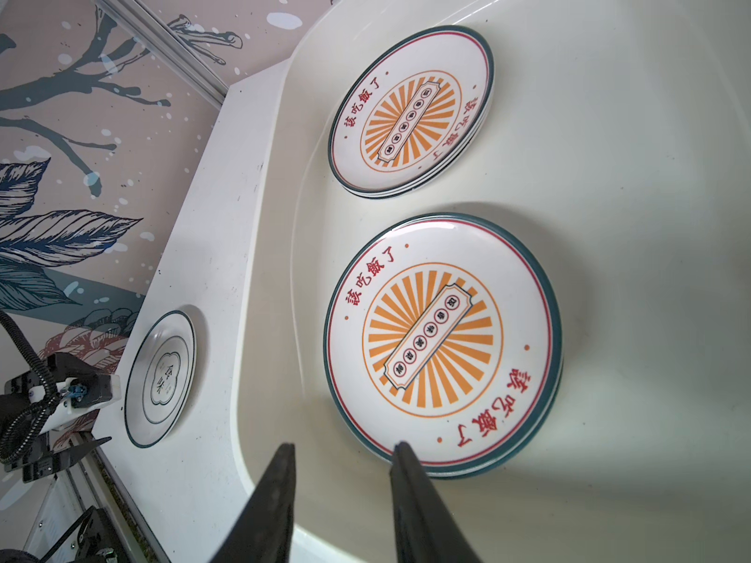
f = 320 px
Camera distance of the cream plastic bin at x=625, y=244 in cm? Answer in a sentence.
Its depth is about 20 centimeters.

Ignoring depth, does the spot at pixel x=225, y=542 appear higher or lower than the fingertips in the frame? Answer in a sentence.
The spot at pixel x=225, y=542 is lower in the frame.

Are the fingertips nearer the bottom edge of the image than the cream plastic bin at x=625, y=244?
Yes.

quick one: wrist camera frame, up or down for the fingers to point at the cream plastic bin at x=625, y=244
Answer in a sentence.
That's a move up.

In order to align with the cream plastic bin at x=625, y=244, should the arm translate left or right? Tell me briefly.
Right, no doubt.

